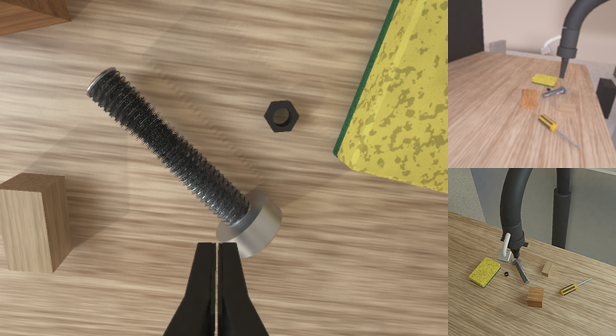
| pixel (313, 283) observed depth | 20.5 centimetres |
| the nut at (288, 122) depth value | 16.0 centimetres |
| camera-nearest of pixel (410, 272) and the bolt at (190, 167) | The bolt at (190, 167) |
